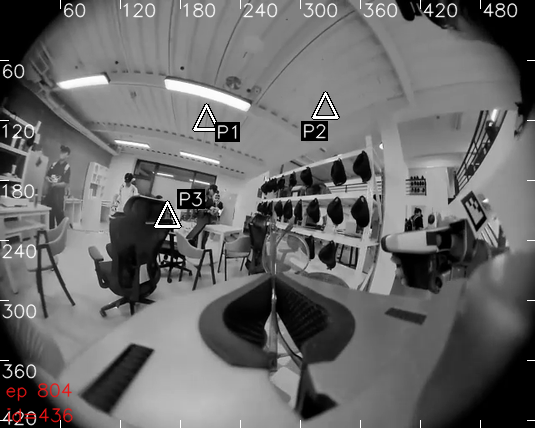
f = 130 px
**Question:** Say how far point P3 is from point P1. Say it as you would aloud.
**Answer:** three hundred sixty-four centimetres

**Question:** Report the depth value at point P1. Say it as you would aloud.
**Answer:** two hundred four centimetres

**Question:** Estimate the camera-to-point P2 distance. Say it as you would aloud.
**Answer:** one hundred forty-eight centimetres

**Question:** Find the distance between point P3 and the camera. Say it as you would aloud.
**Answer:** three hundred eighty-six centimetres

